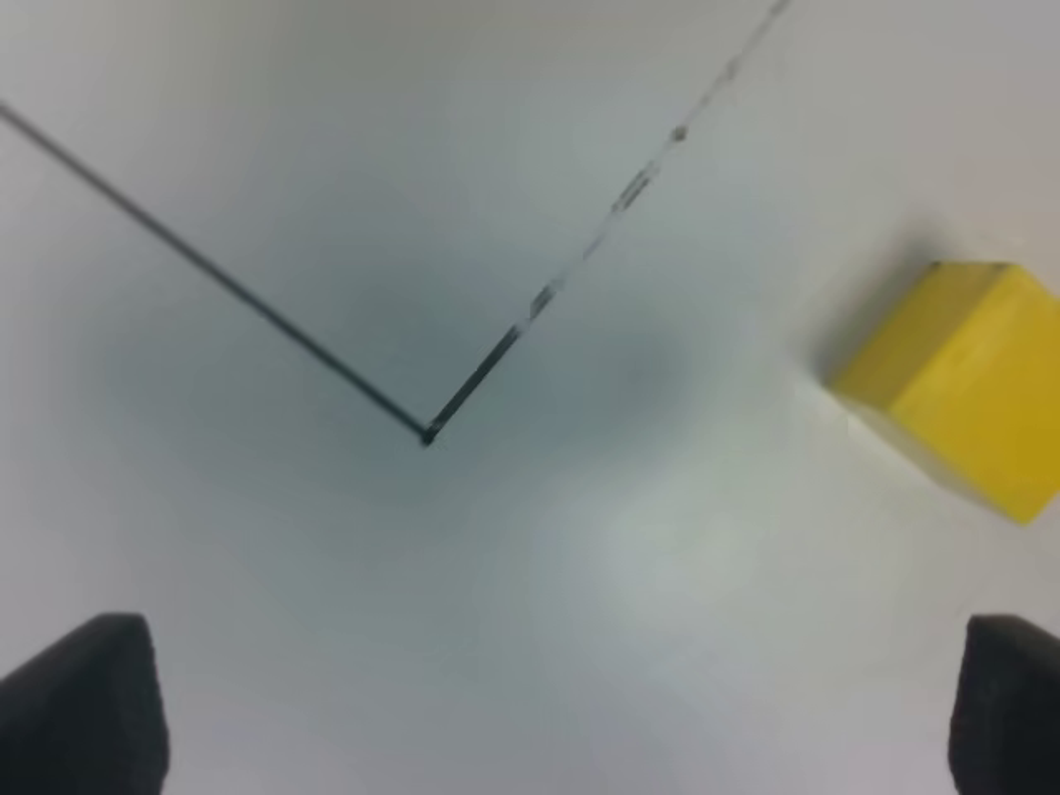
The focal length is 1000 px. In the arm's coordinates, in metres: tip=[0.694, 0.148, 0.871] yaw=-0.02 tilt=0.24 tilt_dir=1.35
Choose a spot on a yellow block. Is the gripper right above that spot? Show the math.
Yellow block: pixel (961, 381)
Spot straight below the gripper: (522, 425)
Offset right in the picture ≈ 0.100 m
Offset up in the picture ≈ 0.016 m
Picture right, in the arm's axes = (cos(yaw), sin(yaw)) = (cos(-0.02), sin(-0.02)) = (1.000, -0.020)
Picture up, in the arm's axes = (-sin(yaw), cos(yaw)) = (0.020, 1.000)
Move = offset right × picture right + offset up × picture up = 0.100 × (1.000, -0.020) + 0.016 × (0.020, 1.000) = (0.100, 0.014) m
Goal = tip + move = (0.694, 0.148) + (0.100, 0.014) = (0.794, 0.162) m
Length of the move = √(0.100² + 0.014²) = 0.101 m
Lined up (within 0.02 m)? 0.101 ≥ 0.02, so no
